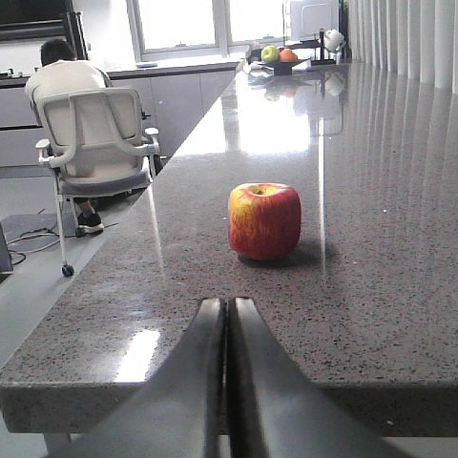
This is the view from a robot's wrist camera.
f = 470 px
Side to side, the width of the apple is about 0.06 m.
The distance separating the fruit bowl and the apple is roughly 1.98 m.
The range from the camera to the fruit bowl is 2.23 m.
